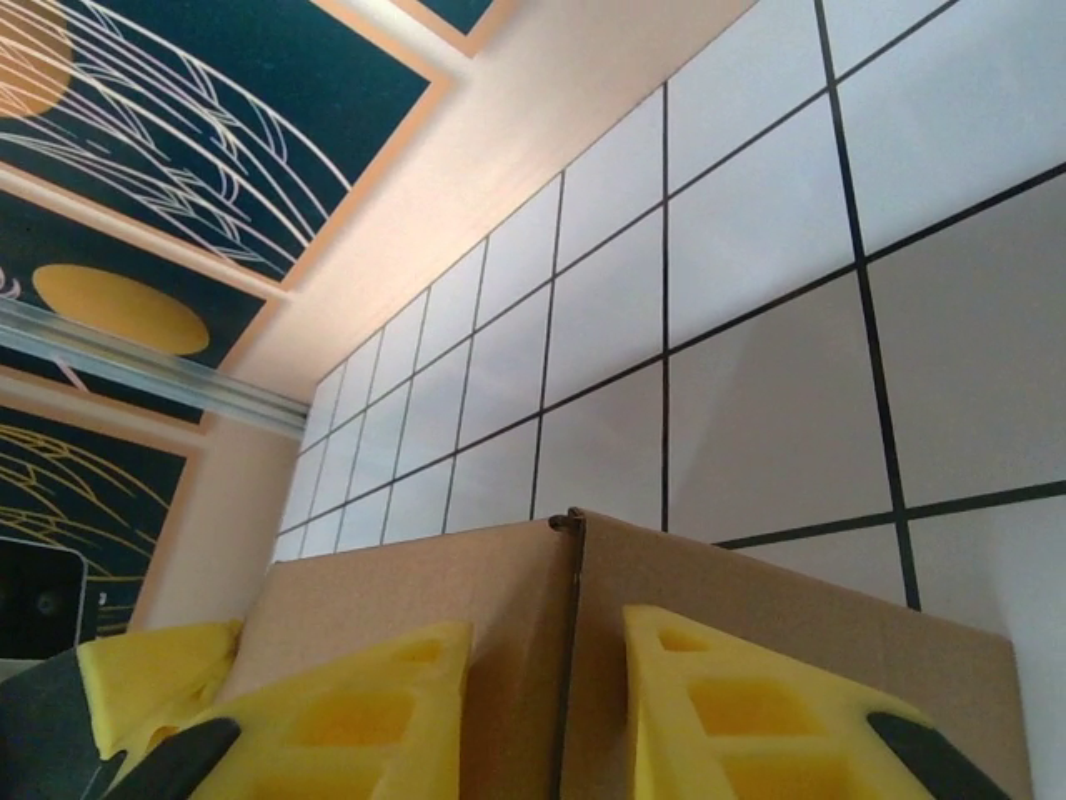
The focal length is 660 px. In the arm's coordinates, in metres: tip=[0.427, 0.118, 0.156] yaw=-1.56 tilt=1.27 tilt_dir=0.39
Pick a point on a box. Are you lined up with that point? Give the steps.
Box: pixel (542, 590)
Where the gripper would land if it went straight down: (547, 649)
Offset right in the image: about 0.005 m
Offset up in the image: about 0.006 m
Image right, in the arm's axes = (cos(yaw), sin(yaw)) = (cos(-1.56), sin(-1.56)) = (0.011, -1.000)
Image up, in the arm's axes = (-sin(yaw), cos(yaw)) = (1.000, 0.011)
Move = offset right * image right + offset up * image up = 0.005 * (0.011, -1.000) + 0.006 * (1.000, 0.011) = (0.006, -0.005) m
New position = tip + move = (0.427, 0.118) + (0.006, -0.005) = (0.433, 0.113) m
Distance to move = sqrt(0.006^2 + (-0.005)^2) = 0.008 m
Lined up (within 0.02 m)? 0.008 < 0.02, so yes
